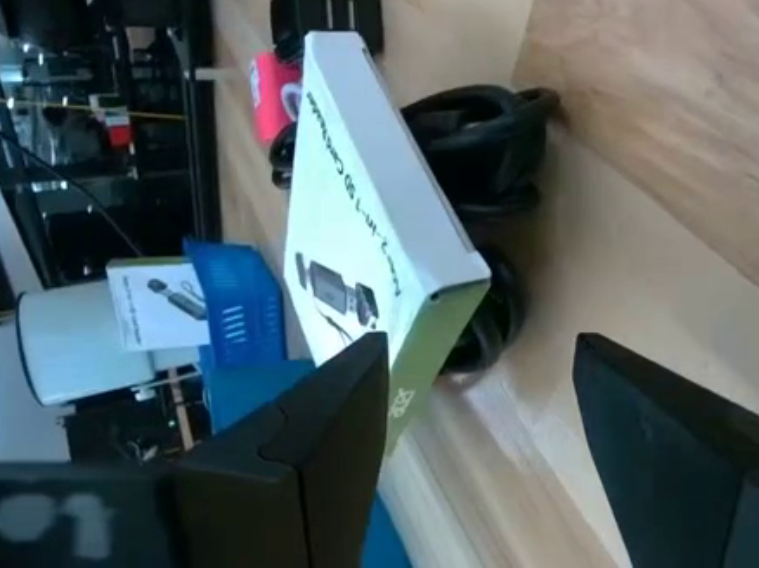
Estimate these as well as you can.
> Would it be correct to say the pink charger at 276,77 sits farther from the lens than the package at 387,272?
yes
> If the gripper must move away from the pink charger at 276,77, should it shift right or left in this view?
right
